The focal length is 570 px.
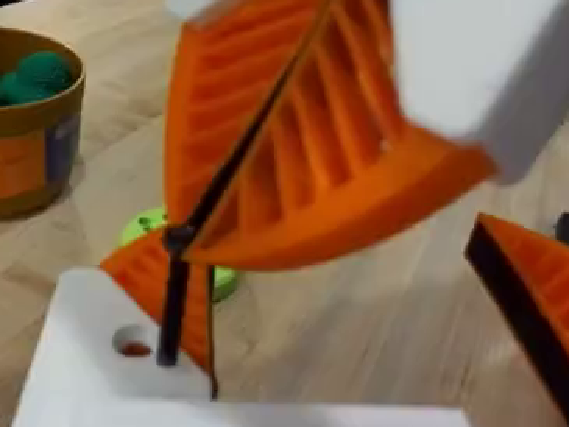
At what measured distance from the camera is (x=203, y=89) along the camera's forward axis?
0.154 meters

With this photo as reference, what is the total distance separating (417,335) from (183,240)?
0.979 ft

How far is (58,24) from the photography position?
0.692m

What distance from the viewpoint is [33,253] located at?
0.379 m

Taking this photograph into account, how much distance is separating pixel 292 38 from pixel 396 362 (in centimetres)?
28.6

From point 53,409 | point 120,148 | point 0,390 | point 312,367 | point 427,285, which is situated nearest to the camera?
point 53,409

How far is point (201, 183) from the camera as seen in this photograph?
0.149 meters

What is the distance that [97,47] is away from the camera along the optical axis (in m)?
0.661

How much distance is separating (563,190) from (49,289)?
1.672 feet

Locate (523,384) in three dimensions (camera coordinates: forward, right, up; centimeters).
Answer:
(39.4, 15.2, -11.0)

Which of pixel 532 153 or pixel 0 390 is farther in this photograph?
pixel 0 390

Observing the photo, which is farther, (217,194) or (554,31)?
(217,194)

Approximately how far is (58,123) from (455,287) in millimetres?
319

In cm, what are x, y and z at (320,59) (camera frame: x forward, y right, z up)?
(13.2, 0.8, 3.5)

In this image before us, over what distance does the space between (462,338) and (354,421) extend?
0.351m

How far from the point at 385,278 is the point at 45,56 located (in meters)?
0.304

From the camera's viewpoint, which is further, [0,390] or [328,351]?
[328,351]

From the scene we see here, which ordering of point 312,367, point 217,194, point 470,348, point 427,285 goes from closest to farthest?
point 217,194 → point 312,367 → point 470,348 → point 427,285

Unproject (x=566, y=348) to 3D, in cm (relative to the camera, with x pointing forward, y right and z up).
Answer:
(12.3, 5.6, -2.7)

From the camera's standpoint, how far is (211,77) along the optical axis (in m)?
0.153

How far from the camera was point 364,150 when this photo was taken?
0.400 ft

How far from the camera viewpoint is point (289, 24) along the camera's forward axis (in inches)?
5.57

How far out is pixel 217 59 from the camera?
154 millimetres
